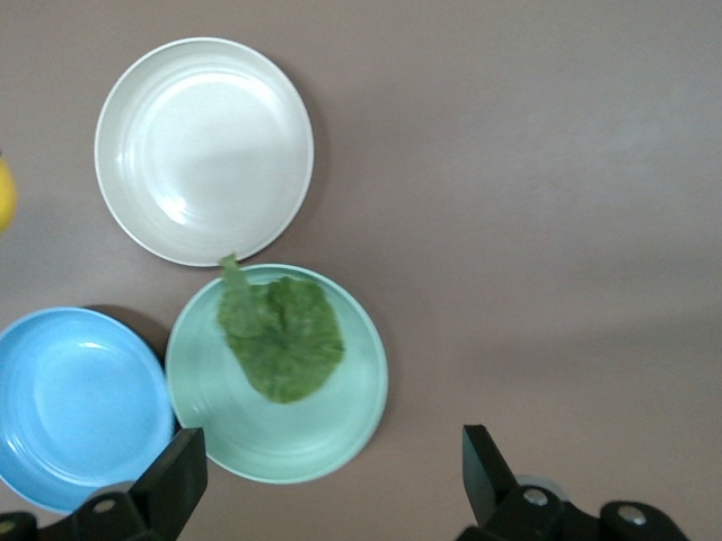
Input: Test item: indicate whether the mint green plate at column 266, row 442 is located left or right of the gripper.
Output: left
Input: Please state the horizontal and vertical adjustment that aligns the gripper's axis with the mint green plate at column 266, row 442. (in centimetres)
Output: left 7.7 centimetres, then down 12.5 centimetres
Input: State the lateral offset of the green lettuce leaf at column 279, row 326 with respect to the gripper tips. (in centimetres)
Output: left 6.3 centimetres
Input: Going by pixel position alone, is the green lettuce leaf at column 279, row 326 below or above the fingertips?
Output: above
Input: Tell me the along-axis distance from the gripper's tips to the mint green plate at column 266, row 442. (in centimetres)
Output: 22.6 centimetres
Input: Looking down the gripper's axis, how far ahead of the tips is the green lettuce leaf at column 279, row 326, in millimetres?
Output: 231 millimetres
